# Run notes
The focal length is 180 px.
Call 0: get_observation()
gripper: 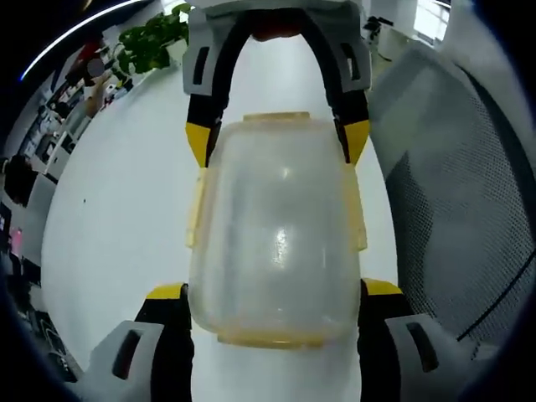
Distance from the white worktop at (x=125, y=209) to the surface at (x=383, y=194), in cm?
38.0 centimeters
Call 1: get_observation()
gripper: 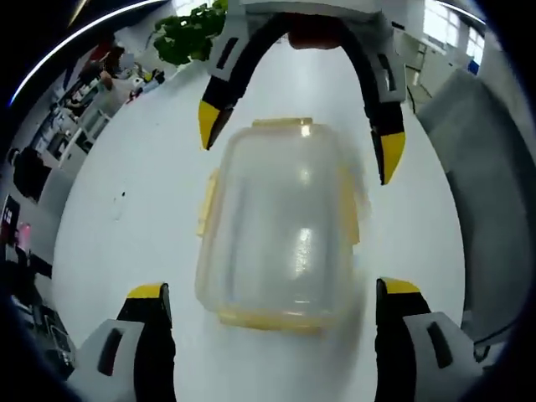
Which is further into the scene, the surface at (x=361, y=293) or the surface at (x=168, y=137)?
The surface at (x=168, y=137)
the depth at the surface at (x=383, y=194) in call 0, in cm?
18.7 centimeters
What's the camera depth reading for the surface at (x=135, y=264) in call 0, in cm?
18.0 centimeters
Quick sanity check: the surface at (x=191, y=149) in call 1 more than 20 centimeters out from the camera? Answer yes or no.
Yes
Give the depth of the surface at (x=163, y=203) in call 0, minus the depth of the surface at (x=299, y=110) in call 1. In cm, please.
-6.7 centimeters
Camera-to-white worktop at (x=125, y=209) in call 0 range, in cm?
21.9 centimeters
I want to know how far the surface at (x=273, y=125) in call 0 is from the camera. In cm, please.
15.7 centimeters
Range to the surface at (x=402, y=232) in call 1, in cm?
16.9 centimeters
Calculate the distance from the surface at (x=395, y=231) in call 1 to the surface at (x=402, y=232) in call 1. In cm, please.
1.0 centimeters
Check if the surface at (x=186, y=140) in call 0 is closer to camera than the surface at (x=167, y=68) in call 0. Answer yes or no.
Yes
